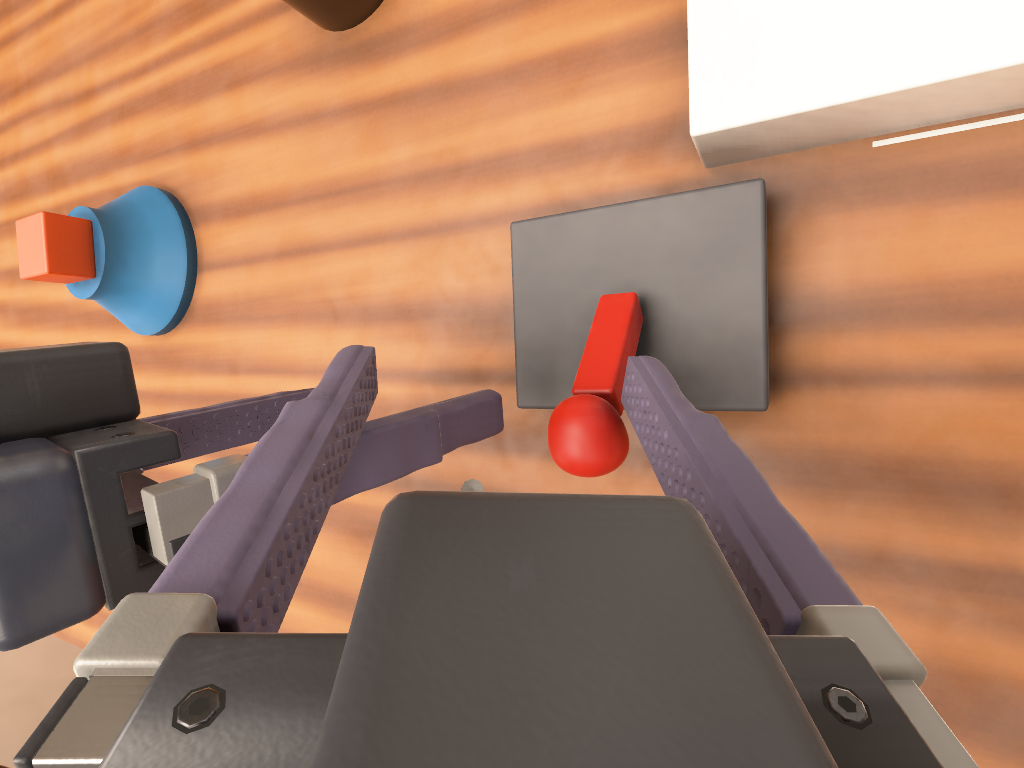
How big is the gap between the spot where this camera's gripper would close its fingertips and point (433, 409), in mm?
28

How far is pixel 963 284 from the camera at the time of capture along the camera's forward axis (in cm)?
19.0

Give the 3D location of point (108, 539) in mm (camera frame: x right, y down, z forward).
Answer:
(-91, 35, 117)

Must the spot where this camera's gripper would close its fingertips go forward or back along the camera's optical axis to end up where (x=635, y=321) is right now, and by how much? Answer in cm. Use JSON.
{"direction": "forward", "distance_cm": 3.8}

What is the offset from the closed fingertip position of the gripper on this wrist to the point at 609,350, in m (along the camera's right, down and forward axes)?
(0.040, -0.009, 0.023)

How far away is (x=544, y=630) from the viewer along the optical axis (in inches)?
1.44

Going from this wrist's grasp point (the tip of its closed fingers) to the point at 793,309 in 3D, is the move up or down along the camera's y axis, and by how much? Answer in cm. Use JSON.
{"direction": "up", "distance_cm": 2.8}

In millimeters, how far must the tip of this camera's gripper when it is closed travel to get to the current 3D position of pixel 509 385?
111

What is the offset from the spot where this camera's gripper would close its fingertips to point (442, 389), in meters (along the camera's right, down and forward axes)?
(-0.037, 0.006, 0.131)

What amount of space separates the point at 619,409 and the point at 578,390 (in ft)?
0.05

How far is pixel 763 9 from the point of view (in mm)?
179

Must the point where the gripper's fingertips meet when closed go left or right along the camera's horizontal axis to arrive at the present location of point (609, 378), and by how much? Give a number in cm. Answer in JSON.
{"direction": "right", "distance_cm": 3.8}

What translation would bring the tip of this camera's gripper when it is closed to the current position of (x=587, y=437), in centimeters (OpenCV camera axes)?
(2.8, 2.1, -0.2)

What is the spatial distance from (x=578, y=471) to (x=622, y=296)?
0.08 meters

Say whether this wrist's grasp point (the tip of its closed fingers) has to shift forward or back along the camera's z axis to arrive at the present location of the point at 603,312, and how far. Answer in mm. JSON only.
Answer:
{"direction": "forward", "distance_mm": 40}

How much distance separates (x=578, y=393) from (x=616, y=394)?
0.01 m

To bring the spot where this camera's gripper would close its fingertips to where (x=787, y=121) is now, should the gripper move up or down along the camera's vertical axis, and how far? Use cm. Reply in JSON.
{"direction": "up", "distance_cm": 9.0}

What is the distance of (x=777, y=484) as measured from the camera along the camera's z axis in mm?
222

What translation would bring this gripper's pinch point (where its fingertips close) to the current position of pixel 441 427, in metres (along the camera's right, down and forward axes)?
(-0.021, 0.018, 0.010)

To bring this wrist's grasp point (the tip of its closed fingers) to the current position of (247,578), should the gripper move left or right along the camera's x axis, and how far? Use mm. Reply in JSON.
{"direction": "left", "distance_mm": 37}
